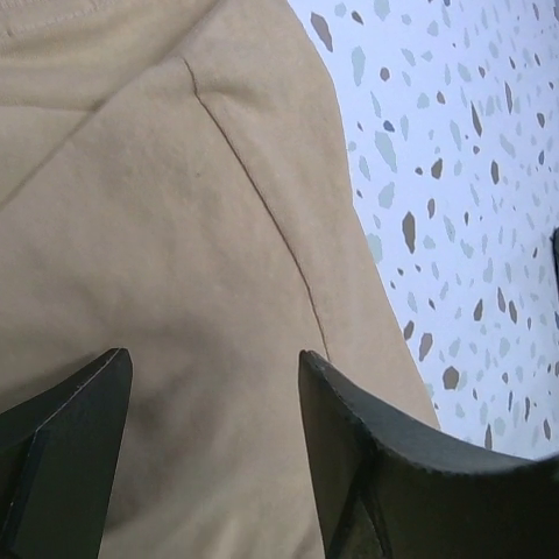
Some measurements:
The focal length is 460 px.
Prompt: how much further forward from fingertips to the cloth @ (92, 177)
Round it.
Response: 5 cm.

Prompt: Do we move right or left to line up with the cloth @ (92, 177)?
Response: Left.

